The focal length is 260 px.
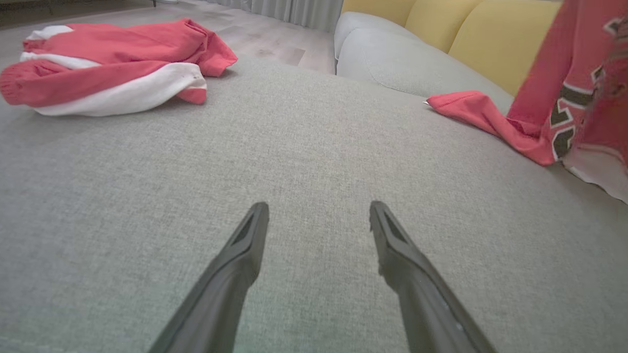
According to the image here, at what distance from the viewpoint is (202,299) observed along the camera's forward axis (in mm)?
64

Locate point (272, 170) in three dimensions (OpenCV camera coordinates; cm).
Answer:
(-3.2, -0.5, 19.8)

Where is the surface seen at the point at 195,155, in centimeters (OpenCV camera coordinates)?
(-8.9, -1.6, 19.3)

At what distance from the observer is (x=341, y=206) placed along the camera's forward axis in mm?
186

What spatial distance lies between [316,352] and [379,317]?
0.131 ft

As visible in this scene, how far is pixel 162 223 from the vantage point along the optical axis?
0.150 metres

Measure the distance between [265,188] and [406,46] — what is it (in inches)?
43.61

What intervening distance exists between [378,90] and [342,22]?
2076mm

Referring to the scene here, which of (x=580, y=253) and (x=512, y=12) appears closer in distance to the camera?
(x=580, y=253)

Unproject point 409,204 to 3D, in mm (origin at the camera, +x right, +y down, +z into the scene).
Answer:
(76, 22, 200)

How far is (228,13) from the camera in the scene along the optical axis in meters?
2.931

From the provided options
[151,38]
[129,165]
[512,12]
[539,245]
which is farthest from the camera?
[512,12]

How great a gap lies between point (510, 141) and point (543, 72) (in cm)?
8.3

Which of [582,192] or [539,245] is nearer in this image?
[539,245]

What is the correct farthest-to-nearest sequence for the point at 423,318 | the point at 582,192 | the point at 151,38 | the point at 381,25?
the point at 381,25, the point at 582,192, the point at 151,38, the point at 423,318

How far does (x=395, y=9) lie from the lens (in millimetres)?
2457

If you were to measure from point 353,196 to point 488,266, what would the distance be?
0.350 feet

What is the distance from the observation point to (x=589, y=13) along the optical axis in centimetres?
23.1

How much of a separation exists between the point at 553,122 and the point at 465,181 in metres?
0.158

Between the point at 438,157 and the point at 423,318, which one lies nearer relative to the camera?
the point at 423,318

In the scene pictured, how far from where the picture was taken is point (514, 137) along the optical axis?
316 mm

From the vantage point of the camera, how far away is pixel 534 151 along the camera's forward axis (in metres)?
0.297

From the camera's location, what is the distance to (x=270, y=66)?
1.278 feet
